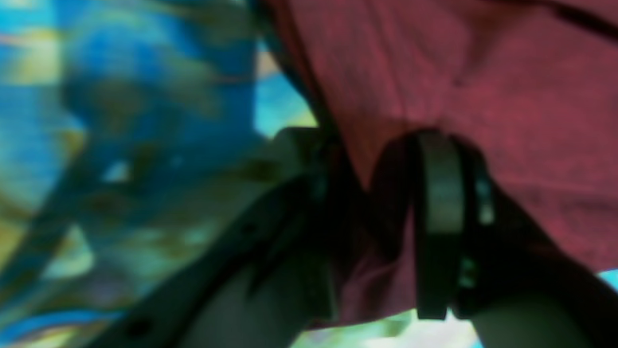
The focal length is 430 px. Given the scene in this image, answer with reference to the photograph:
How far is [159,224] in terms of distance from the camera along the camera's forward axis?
0.127m

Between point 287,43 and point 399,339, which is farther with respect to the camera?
point 399,339

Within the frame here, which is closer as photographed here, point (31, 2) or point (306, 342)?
point (31, 2)

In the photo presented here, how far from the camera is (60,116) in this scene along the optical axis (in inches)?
4.63

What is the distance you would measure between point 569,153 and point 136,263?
133 mm

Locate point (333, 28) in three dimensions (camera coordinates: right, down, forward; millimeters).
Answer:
(6, -35, 105)

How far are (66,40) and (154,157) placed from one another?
0.032 meters

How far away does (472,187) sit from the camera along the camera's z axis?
82 millimetres

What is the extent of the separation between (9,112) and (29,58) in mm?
14

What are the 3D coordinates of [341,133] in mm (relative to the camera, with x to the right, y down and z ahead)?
(9, -10, 111)

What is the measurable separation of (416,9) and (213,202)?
7.4cm

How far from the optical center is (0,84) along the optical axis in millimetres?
115

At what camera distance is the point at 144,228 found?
12.8cm

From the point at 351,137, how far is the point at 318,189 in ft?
0.075

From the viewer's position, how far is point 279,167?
12.2 centimetres

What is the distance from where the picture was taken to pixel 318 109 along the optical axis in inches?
4.46

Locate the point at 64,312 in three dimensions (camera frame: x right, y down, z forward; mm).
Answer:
(-67, 39, 136)

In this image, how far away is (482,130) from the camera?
0.121 meters

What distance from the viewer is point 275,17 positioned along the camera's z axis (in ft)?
0.360
